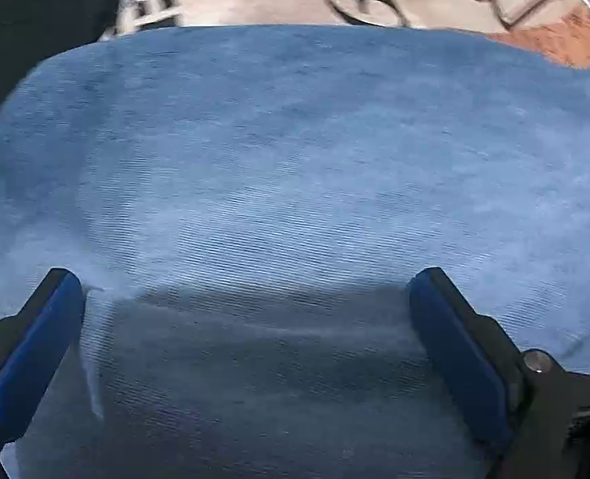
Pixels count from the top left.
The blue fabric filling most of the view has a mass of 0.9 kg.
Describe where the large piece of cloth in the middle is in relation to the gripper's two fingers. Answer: The blue cloth is beneath and between the gripper's two fingers.
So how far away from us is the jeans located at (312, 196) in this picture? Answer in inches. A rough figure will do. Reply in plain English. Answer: It's about 5in away.
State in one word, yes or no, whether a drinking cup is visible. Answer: No
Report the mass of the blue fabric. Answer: 0.9 kg
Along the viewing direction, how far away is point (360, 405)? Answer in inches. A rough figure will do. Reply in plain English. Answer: Estimated at 4in.
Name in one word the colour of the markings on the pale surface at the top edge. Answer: Black
